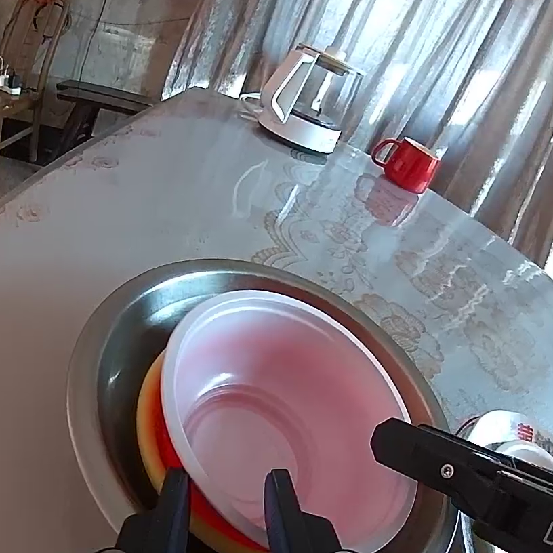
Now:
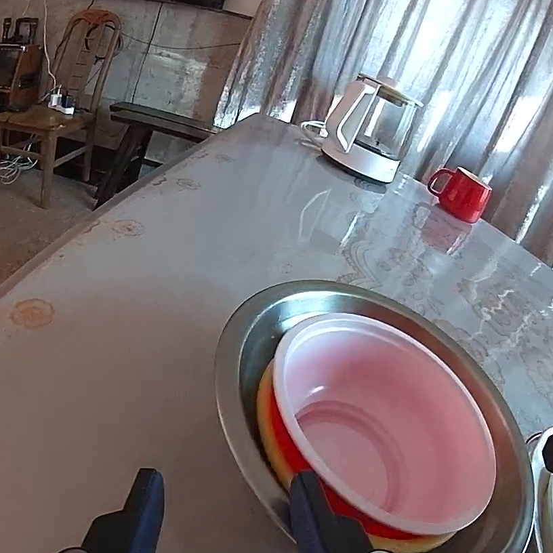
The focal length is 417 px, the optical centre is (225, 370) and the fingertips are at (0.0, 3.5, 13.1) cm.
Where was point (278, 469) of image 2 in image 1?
[149, 467]
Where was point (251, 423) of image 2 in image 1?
[110, 419]
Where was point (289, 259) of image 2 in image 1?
[202, 236]
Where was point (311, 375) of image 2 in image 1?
[215, 360]
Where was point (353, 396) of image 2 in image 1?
[263, 380]
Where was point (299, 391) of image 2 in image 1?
[196, 378]
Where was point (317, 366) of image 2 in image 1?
[222, 350]
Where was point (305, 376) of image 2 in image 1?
[207, 362]
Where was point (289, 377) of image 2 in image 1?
[185, 364]
